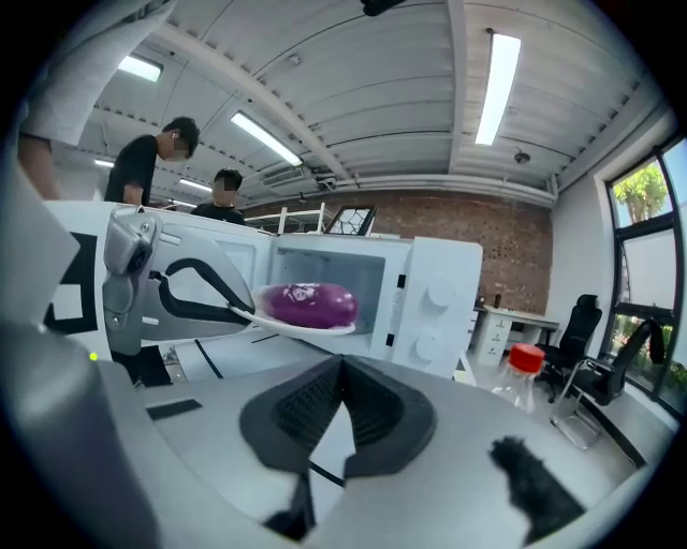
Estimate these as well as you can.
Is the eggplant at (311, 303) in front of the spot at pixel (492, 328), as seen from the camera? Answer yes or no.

yes

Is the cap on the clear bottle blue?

No, the bottle's cap is red.

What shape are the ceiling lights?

Long, thin rectangles

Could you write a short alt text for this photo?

A robot gripper holds a plate with a shiny purple object on it in front of an open white box-like compartment in a bright workspace.

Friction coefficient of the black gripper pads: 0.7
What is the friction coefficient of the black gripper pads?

0.7

